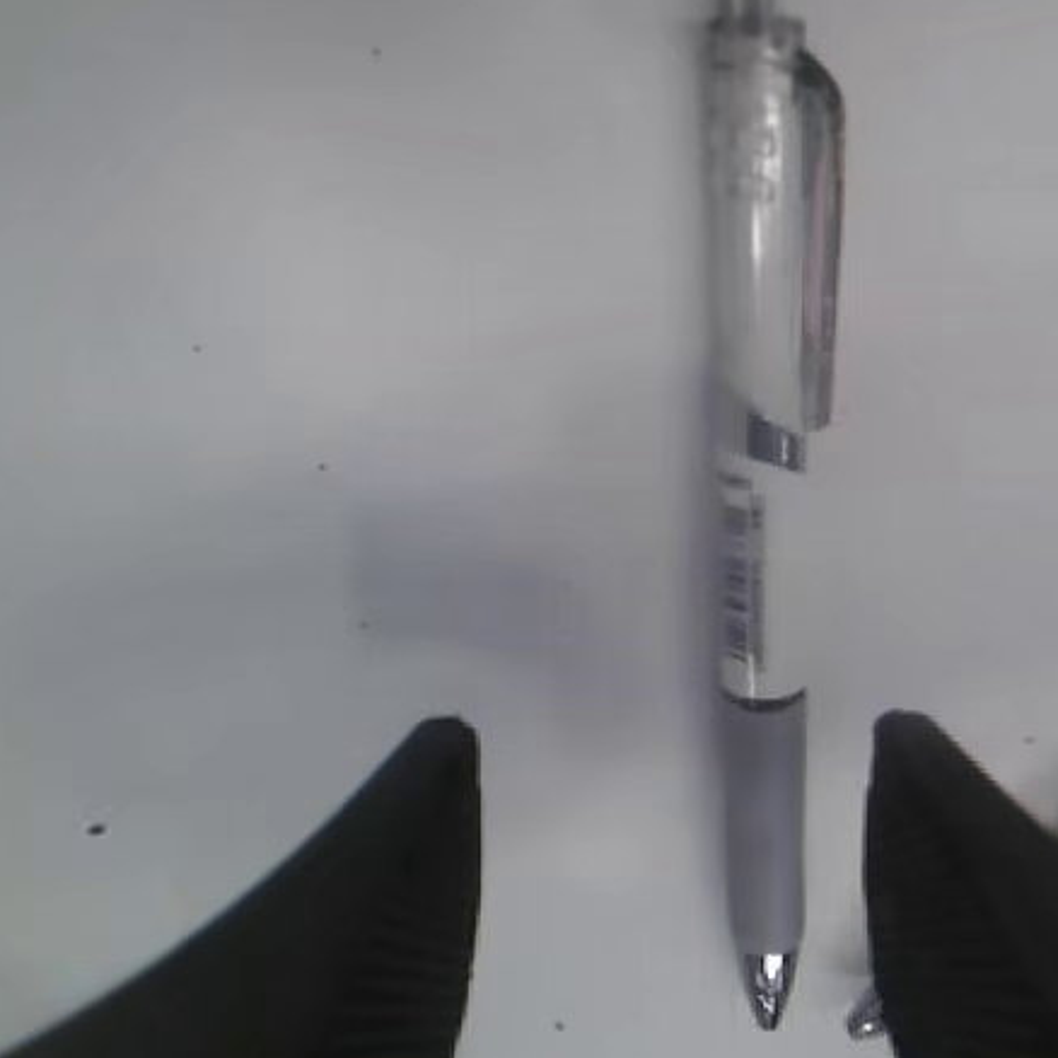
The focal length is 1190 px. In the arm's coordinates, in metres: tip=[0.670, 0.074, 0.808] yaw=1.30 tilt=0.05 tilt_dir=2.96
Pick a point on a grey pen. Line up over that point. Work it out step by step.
Grey pen: at (774, 105)
Where the gripper would land: (672, 628)
Offset right in the image ≈ 0.010 m
Offset up in the image ≈ 0.067 m
Image right, in the arm's axes = (cos(yaw), sin(yaw)) = (cos(1.30), sin(1.30)) = (0.267, 0.964)
Image up, in the arm's axes = (-sin(yaw), cos(yaw)) = (-0.964, 0.267)
Move = offset right × image right + offset up × image up = 0.010 × (0.267, 0.964) + 0.067 × (-0.964, 0.267) = (-0.062, 0.028) m
Goal = tip + move = (0.670, 0.074) + (-0.062, 0.028) = (0.608, 0.102) m
Length of the move = √((-0.062)² + 0.028²) = 0.068 m
Lined up before the move (within 0.02 m)? 0.068 ≥ 0.02, so no
